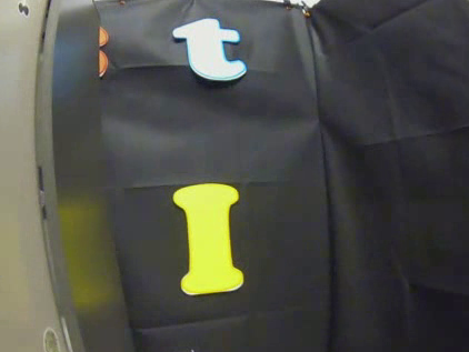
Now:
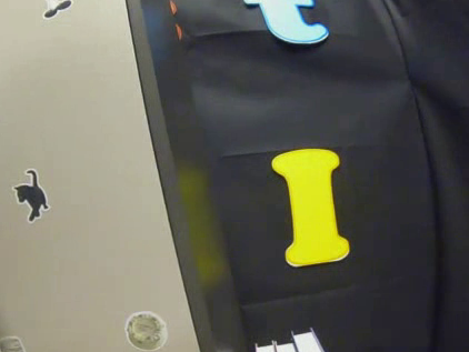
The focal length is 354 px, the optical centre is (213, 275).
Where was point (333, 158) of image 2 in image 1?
[233, 193]
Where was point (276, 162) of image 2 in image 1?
[177, 195]
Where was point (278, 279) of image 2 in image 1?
[173, 306]
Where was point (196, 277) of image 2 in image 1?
[71, 298]
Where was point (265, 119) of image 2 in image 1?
[172, 152]
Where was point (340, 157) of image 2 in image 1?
[240, 192]
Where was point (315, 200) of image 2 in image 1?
[212, 232]
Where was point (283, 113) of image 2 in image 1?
[191, 148]
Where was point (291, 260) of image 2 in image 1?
[186, 289]
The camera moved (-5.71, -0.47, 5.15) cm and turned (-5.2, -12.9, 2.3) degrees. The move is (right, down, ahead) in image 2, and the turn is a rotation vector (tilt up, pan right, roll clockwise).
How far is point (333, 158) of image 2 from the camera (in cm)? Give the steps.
Same point in image 1: (233, 193)
Lens distortion: too large to triangulate
Depth ≈ 79.1 cm
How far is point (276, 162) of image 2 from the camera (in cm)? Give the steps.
Same point in image 1: (177, 195)
Lens distortion: too large to triangulate
Depth ≈ 78.9 cm
